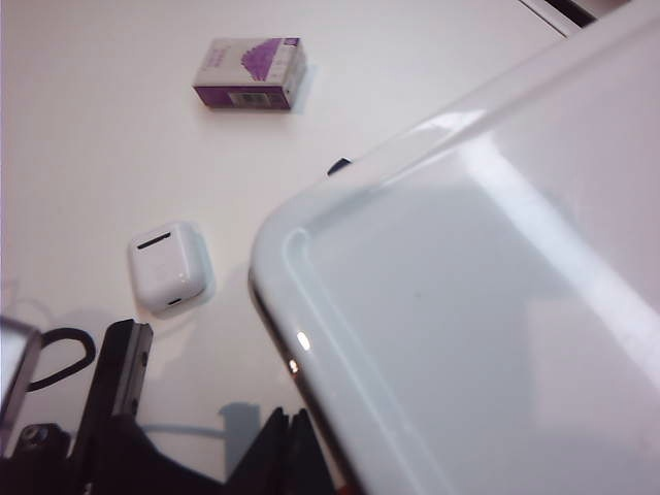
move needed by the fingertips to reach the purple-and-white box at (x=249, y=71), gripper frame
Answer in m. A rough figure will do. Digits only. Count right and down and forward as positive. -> [-0.06, -0.01, 0.31]
